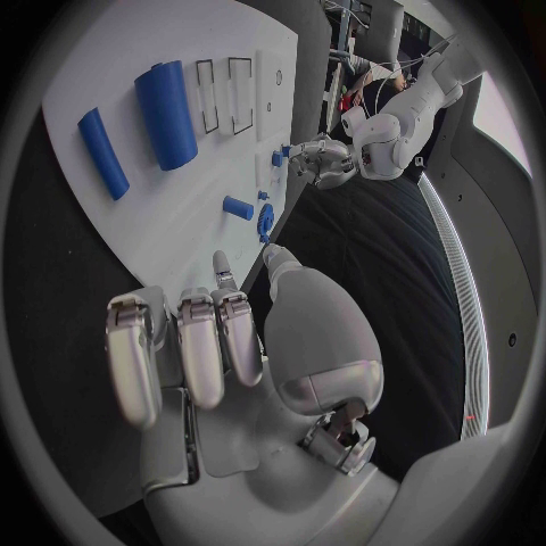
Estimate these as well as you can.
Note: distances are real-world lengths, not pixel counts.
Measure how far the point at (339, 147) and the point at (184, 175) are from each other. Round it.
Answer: I get 27 centimeters.
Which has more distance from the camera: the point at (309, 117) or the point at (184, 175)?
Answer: That's the point at (309, 117).
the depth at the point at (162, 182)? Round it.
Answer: Looks like 10 centimeters.
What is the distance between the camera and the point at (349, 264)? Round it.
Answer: 73 centimeters, roughly.
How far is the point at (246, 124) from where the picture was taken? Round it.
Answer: Depth: 15 centimeters.
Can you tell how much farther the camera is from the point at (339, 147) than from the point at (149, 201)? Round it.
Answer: About 14 centimeters further away.
